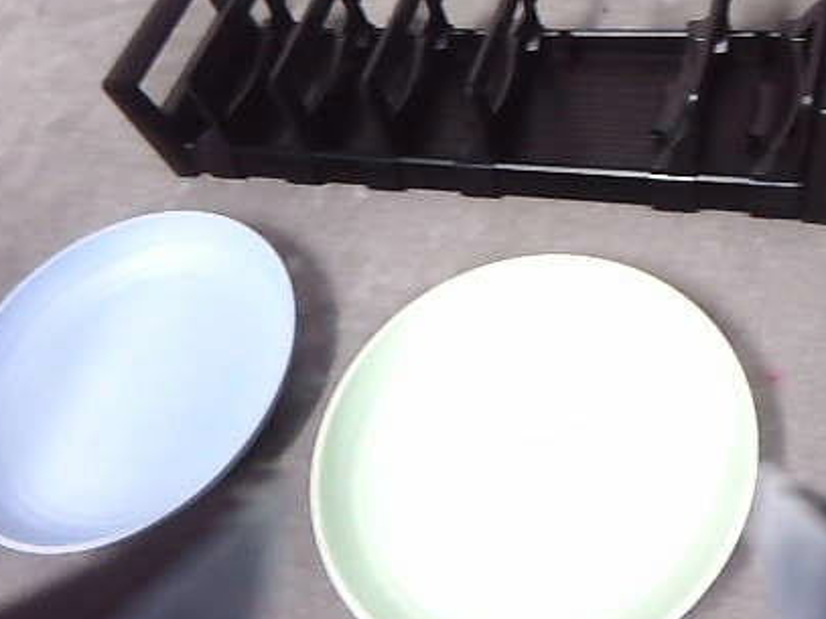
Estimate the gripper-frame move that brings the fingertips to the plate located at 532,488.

0.3 cm left / 15.2 cm down / 25.4 cm forward.

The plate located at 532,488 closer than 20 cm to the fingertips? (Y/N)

N.

